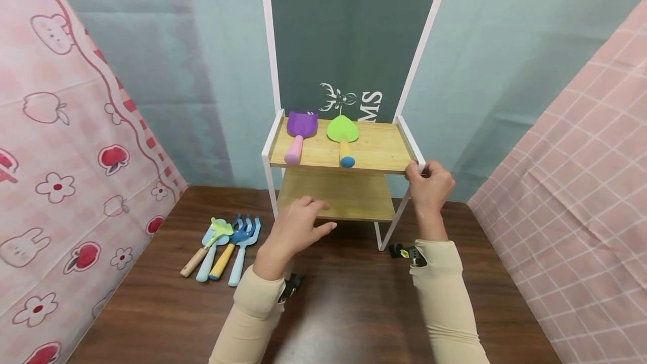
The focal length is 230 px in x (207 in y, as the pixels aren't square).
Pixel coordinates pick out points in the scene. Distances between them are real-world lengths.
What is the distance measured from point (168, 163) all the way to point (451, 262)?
78.4 cm

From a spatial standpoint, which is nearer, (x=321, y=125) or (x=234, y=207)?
(x=321, y=125)

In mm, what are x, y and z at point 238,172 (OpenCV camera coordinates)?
(-267, -36, 779)

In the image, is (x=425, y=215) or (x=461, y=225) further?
(x=461, y=225)

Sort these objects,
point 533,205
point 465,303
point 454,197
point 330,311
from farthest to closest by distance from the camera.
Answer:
1. point 454,197
2. point 533,205
3. point 330,311
4. point 465,303

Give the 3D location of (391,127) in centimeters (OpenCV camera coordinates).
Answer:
(17.6, -14.6, 56.3)

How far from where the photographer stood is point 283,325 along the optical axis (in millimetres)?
524

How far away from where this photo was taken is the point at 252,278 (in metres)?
0.34

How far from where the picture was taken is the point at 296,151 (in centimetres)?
42.2

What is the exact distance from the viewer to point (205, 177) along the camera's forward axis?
0.80 meters

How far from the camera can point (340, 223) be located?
27.71 inches

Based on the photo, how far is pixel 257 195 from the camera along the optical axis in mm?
816

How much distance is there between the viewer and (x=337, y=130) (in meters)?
0.52

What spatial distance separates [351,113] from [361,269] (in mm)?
455

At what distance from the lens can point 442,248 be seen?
14.54 inches

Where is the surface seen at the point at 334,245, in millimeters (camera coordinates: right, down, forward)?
(47, 204, 685)

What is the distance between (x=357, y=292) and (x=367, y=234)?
0.20 m

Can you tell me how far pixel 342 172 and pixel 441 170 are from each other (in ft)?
1.02

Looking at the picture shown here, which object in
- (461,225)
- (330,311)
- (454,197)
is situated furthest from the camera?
(454,197)

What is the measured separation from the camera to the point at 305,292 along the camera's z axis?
570 millimetres

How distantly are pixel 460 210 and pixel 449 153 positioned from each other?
25.3 cm

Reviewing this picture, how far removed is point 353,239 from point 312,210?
370 mm

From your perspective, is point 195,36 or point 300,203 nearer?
point 300,203
